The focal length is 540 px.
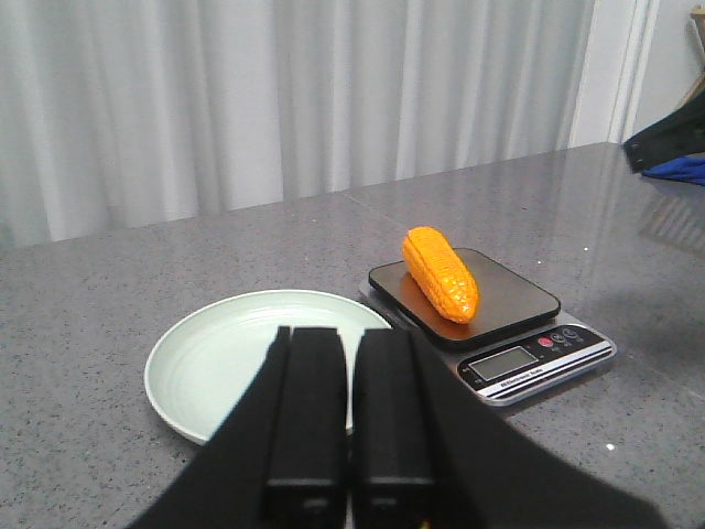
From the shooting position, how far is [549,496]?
0.062 meters

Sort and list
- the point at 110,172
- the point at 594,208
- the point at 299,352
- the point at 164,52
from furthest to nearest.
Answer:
the point at 594,208, the point at 110,172, the point at 164,52, the point at 299,352

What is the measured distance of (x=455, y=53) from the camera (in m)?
0.923

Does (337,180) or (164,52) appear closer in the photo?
(164,52)

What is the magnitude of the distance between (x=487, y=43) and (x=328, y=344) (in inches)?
36.59

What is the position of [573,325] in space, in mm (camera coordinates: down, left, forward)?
(75, -193, 478)

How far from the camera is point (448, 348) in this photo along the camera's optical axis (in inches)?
17.15

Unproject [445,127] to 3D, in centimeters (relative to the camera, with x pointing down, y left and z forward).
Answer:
(-20.2, -16.5, 97.1)

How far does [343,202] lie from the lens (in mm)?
832

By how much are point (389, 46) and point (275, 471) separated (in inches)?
33.45

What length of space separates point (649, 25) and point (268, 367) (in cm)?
123.9

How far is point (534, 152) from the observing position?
111.2 centimetres

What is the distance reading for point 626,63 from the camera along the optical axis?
1.112m

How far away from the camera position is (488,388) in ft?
1.312

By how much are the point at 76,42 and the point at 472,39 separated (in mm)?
605

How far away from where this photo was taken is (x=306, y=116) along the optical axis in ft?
2.715

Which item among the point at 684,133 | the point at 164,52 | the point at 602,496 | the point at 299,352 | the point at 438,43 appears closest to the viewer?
the point at 602,496

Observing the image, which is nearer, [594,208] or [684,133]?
[684,133]

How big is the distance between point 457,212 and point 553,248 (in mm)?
160

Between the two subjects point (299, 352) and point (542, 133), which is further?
point (542, 133)

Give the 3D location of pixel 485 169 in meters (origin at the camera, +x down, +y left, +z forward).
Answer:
(-0.131, -0.244, 1.001)

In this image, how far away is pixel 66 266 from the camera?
623mm

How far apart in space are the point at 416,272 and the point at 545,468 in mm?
430
